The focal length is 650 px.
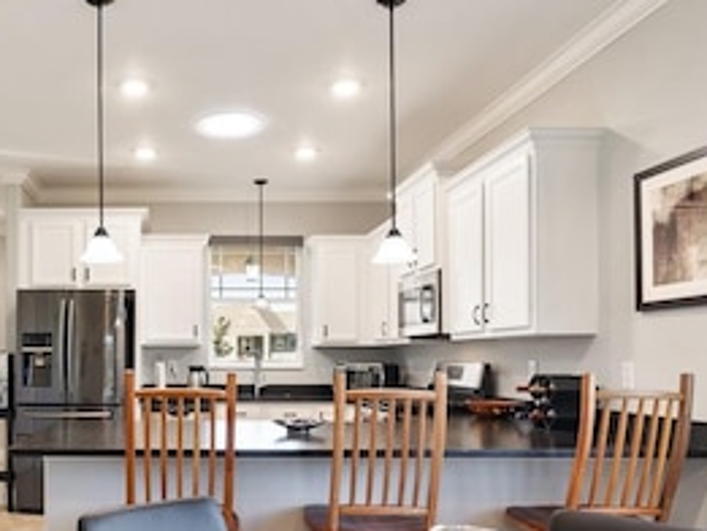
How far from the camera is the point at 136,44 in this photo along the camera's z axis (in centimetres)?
319

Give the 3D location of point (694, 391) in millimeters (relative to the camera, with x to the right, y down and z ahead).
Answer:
(1218, 515, 2860)

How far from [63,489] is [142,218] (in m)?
3.03

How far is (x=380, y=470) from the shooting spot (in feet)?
8.52

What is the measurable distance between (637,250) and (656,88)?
657mm

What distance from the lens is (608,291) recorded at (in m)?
3.40

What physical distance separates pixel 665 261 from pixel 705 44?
800mm

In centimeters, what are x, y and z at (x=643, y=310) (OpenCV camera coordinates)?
(113, 23, 315)

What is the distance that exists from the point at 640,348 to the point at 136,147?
130 inches

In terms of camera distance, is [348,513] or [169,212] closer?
[348,513]

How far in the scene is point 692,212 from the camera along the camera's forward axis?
294 centimetres

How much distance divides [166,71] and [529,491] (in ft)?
8.81

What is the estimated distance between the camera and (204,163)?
5076mm

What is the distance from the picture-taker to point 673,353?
3.00 m

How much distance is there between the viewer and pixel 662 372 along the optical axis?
3.04 m

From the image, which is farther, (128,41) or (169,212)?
(169,212)

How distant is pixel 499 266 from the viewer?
365 cm

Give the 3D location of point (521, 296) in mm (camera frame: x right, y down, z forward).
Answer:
(728, 184, 3452)

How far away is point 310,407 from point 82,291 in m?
2.01

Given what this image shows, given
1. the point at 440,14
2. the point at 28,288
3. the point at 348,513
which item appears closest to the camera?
the point at 348,513

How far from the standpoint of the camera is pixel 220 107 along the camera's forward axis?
4.02m

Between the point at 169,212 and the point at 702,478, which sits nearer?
the point at 702,478

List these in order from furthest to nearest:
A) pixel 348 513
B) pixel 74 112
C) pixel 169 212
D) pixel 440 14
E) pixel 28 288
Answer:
pixel 169 212, pixel 28 288, pixel 74 112, pixel 440 14, pixel 348 513
